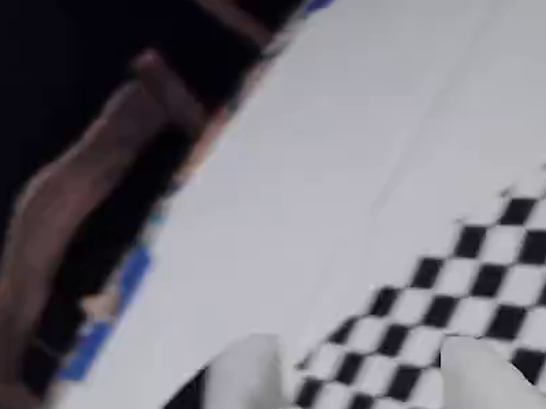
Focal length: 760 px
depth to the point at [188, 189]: 0.617 m
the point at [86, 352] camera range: 0.565 m
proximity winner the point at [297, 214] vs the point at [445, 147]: the point at [445, 147]
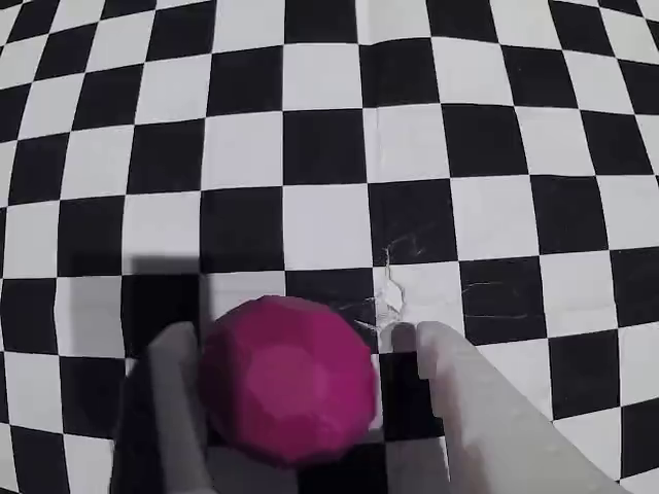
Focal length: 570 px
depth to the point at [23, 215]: 0.126 m
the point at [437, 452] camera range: 0.119 m
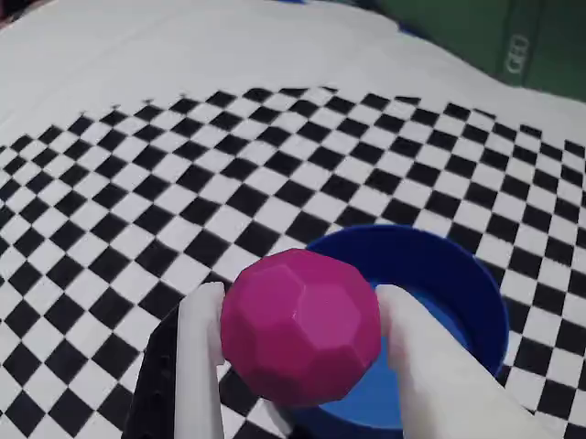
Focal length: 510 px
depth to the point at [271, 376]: 0.099 m
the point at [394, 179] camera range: 0.311 m
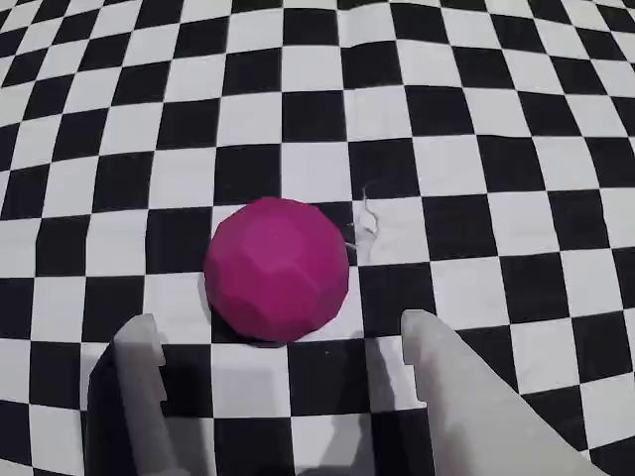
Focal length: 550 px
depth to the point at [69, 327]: 0.136 m
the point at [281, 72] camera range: 0.174 m
